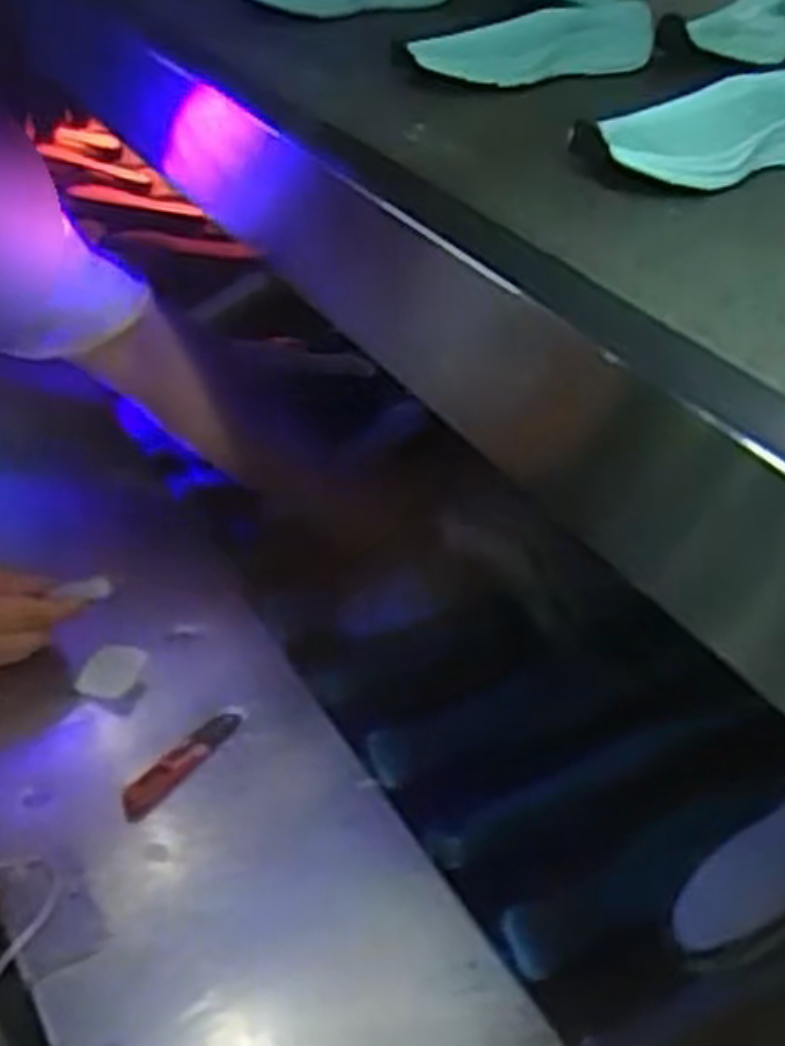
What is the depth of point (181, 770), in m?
0.832
